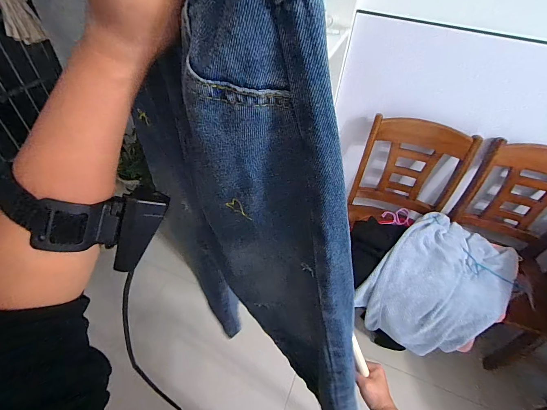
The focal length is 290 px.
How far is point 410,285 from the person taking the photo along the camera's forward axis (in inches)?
42.34

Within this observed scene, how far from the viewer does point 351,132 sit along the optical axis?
138.6 centimetres

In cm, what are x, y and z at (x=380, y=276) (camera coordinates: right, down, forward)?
(41.1, 27.6, 112.4)

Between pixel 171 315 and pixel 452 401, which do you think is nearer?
pixel 452 401

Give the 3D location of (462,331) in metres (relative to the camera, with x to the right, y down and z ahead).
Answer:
(0.670, 0.448, 1.035)

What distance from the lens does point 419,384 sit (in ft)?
4.293

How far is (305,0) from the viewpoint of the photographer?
125 millimetres

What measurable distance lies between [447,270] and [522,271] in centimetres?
33.9

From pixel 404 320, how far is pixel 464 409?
22.01 inches

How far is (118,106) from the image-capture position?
197 millimetres

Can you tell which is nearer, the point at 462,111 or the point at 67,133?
the point at 67,133

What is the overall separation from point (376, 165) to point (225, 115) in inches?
49.25

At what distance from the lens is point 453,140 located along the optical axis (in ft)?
3.627

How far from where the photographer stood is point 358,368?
0.523m

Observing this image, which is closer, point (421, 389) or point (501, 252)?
point (501, 252)

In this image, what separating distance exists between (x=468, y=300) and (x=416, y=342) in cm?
25.6

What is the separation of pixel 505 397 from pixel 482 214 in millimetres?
753

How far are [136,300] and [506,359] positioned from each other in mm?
1683

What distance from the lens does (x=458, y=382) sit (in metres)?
1.269

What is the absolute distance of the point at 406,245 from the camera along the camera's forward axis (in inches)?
44.74

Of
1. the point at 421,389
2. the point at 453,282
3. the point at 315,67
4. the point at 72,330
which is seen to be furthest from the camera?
the point at 421,389

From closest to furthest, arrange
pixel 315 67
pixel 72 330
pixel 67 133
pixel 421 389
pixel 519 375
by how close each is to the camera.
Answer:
pixel 315 67, pixel 67 133, pixel 72 330, pixel 519 375, pixel 421 389

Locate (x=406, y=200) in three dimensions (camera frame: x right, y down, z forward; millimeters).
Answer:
(603, -21, 1317)
